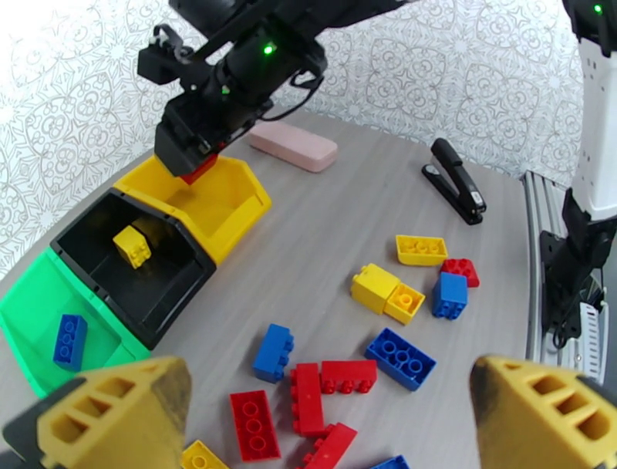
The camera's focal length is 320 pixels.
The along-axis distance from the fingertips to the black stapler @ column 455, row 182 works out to 38.8 cm.
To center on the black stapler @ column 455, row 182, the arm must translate right.
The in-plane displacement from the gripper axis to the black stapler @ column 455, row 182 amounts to 20.5 cm right and 7.3 cm down.
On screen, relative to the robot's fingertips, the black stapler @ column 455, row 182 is higher.
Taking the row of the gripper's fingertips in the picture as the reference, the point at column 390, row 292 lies above it.
